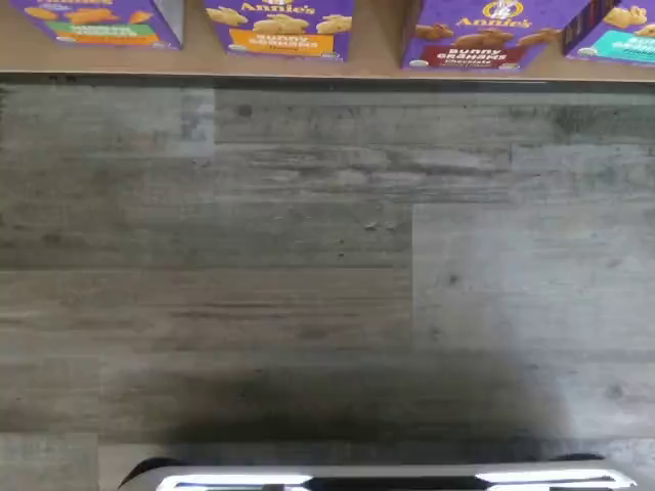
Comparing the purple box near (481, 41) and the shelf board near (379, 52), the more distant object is the shelf board.
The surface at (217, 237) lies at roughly 77 cm from the camera.
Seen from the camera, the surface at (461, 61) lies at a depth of 67 cm.
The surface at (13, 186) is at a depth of 76 cm.
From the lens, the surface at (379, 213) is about 77 cm away.
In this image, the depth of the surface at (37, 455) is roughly 76 cm.
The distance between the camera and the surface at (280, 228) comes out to 77 cm.
